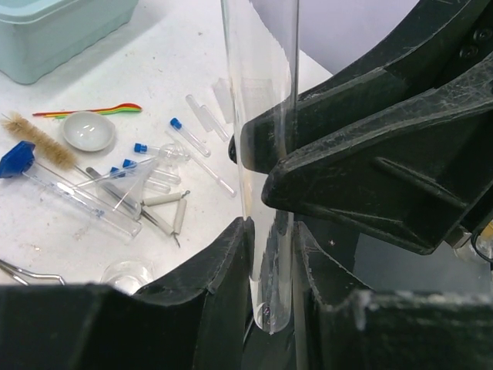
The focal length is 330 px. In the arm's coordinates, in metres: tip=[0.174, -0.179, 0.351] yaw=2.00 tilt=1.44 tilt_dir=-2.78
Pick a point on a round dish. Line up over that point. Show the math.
Round dish: at (88, 129)
Spot straight below the gripper: (270, 227)
Offset right in the picture ≈ -0.136 m
Offset up in the picture ≈ 0.247 m
Picture right, in the arm's axes = (cos(yaw), sin(yaw)) = (cos(2.00), sin(2.00)) = (-0.416, 0.909)
Picture up, in the arm's axes = (-sin(yaw), cos(yaw)) = (-0.909, -0.416)
Move = offset right × picture right + offset up × picture up = -0.136 × (-0.416, 0.909) + 0.247 × (-0.909, -0.416) = (-0.168, -0.226) m
New position = tip + move = (0.174, -0.179) + (-0.168, -0.226) = (0.006, -0.405) m
Length of the move = √((-0.168)² + (-0.226)²) = 0.282 m
Lined up already (within 0.02 m)? 0.282 ≥ 0.02, so no
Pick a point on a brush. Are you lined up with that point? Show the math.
Brush: at (35, 137)
Spot straight below the gripper: (270, 227)
Offset right in the picture ≈ -0.187 m
Offset up in the picture ≈ 0.209 m
Picture right, in the arm's axes = (cos(yaw), sin(yaw)) = (cos(2.00), sin(2.00)) = (-0.416, 0.909)
Picture up, in the arm's axes = (-sin(yaw), cos(yaw)) = (-0.909, -0.416)
Move = offset right × picture right + offset up × picture up = -0.187 × (-0.416, 0.909) + 0.209 × (-0.909, -0.416) = (-0.112, -0.257) m
New position = tip + move = (0.174, -0.179) + (-0.112, -0.257) = (0.062, -0.436) m
Length of the move = √((-0.112)² + (-0.257)²) = 0.280 m
Lined up (within 0.02 m)? 0.280 ≥ 0.02, so no
